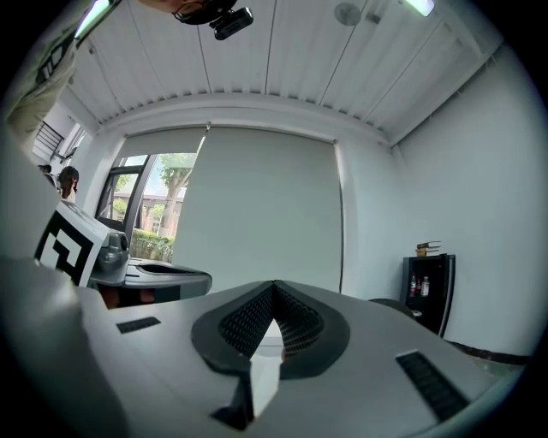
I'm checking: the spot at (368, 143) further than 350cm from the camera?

No.

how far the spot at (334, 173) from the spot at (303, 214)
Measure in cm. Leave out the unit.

75

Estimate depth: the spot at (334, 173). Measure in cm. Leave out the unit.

157

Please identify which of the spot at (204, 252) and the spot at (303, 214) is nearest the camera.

spot at (204, 252)

